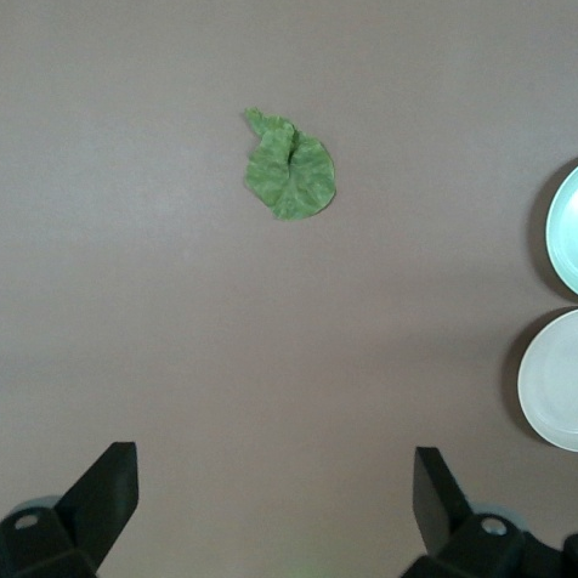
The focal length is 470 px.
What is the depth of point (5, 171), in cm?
60.0
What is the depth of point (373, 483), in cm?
65.7
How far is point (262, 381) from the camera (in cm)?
63.7
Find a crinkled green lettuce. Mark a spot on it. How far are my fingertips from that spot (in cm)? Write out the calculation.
Where the fingertips would meet: pixel (276, 469), depth ≈ 16.4 cm
Crinkled green lettuce: pixel (290, 171), depth ≈ 59.1 cm
Ahead = object depth − fingertip depth = 59.1 − 16.4 = 42.7 cm
Right of the fingertips ≈ -0.9 cm
Down from the fingertips ≈ -21.3 cm
Straight-line distance = √(ahead² + right² + down²) = √(42.7² + (-0.9)² + (-21.3)²) = 47.7 cm
